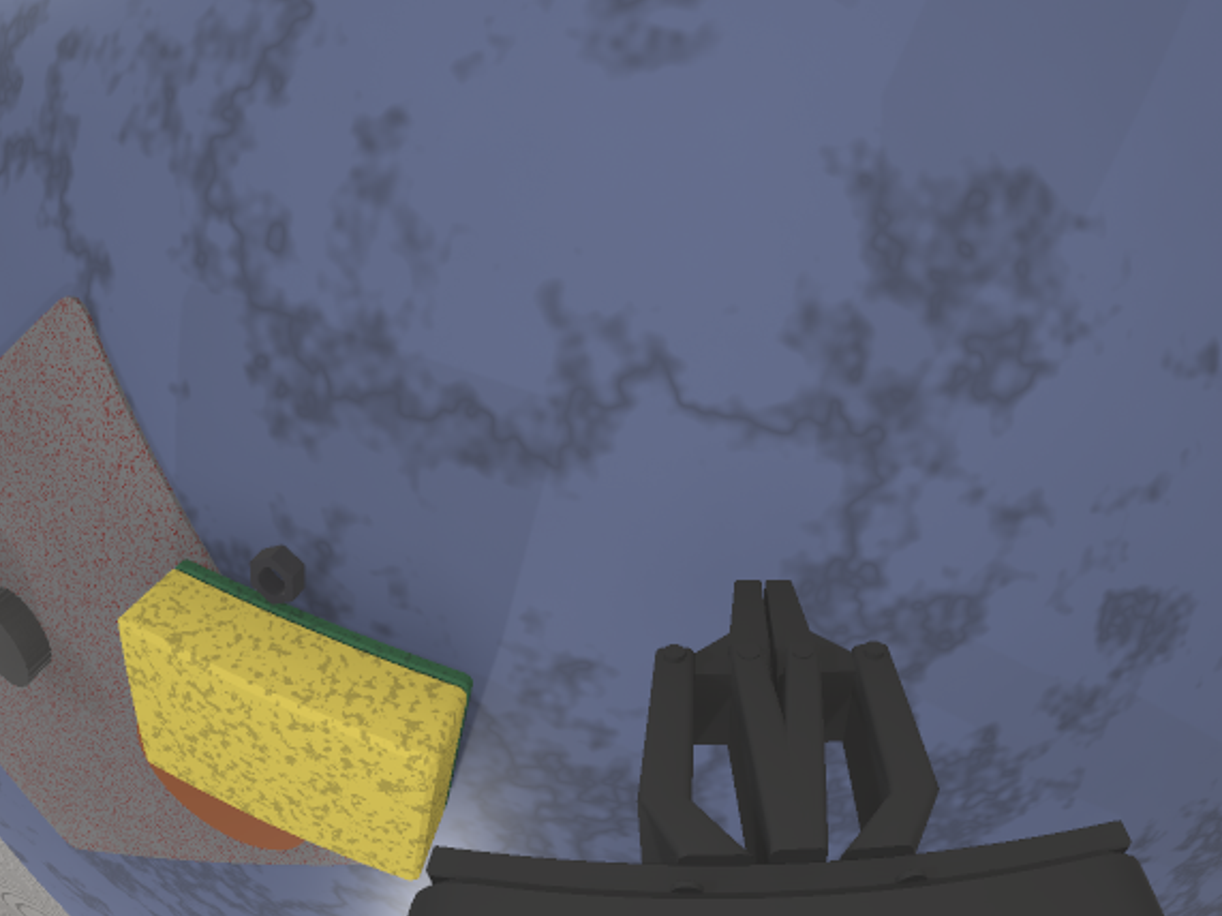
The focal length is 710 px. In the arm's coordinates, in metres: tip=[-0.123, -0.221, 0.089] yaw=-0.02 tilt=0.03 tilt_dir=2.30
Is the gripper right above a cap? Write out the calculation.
Cap: pixel (9, 636)
Going straight down, the gripper lands at: (756, 572)
Error right in the image ≈ -0.310 m
Error up in the image ≈ -0.046 m
Image right, in the arm's axes = (cos(yaw), sin(yaw)) = (cos(-0.02), sin(-0.02)) = (1.000, -0.020)
Image up, in the arm's axes = (-sin(yaw), cos(yaw)) = (0.020, 1.000)
Move = error right * image right + error up * image up = -0.310 * (1.000, -0.020) + (-0.046) * (0.020, 1.000) = (-0.311, -0.040) m
Goal = tip + move = (-0.123, -0.221) + (-0.311, -0.040) = (-0.434, -0.261) m
Distance to move = sqrt((-0.311)^2 + (-0.040)^2) = 0.314 m
Lined up (within 0.02 m)? 0.314 >= 0.02, so no
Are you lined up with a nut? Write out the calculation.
Nut: pixel (272, 581)
Going straight down, the gripper lands at: (756, 572)
Error right in the image ≈ -0.150 m
Error up in the image ≈ -0.009 m
Image right, in the arm's axes = (cos(yaw), sin(yaw)) = (cos(-0.02), sin(-0.02)) = (1.000, -0.020)
Image up, in the arm's axes = (-sin(yaw), cos(yaw)) = (0.020, 1.000)
Move = error right * image right + error up * image up = -0.150 * (1.000, -0.020) + (-0.009) * (0.020, 1.000) = (-0.150, -0.006) m
Goal = tip + move = (-0.123, -0.221) + (-0.150, -0.006) = (-0.273, -0.227) m
Distance to move = sqrt((-0.150)^2 + (-0.006)^2) = 0.150 m
Lined up (within 0.02 m)? 0.150 >= 0.02, so no
